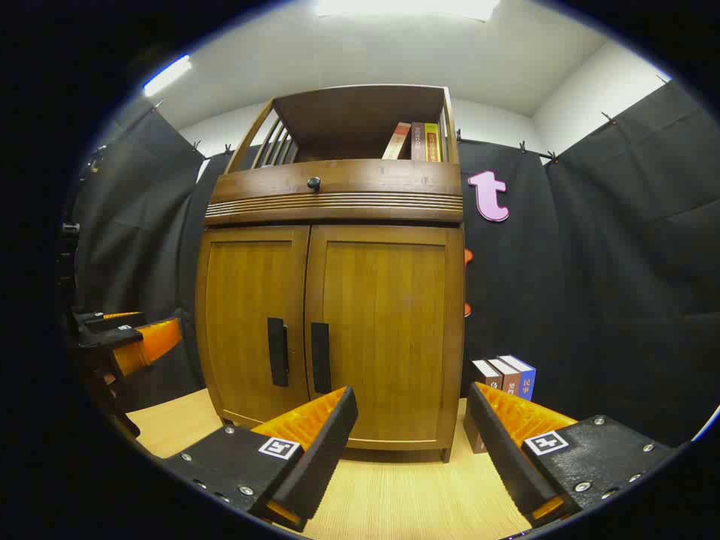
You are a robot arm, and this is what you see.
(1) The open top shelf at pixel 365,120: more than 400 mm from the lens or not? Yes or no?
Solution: yes
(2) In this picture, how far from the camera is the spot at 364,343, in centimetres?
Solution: about 40.9 cm
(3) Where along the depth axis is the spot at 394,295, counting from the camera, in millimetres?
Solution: about 410 mm
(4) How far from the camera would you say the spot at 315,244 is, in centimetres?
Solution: about 44.5 cm
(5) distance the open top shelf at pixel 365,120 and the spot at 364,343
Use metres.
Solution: about 0.819 m
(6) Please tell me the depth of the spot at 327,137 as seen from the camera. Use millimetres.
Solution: about 825 mm
